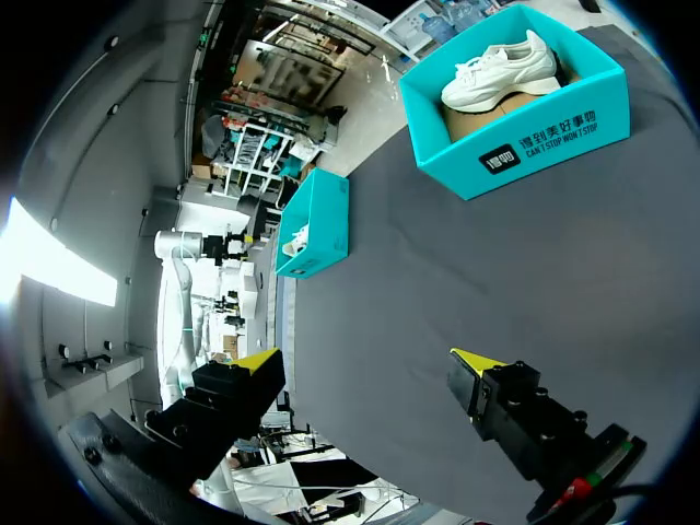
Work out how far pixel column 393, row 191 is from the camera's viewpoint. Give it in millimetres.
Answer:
578 mm
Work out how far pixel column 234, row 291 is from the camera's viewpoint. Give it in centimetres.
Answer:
369 cm
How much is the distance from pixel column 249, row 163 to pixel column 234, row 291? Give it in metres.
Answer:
2.32 m
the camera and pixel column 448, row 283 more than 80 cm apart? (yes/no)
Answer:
no
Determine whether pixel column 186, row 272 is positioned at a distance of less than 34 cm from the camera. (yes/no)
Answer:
no
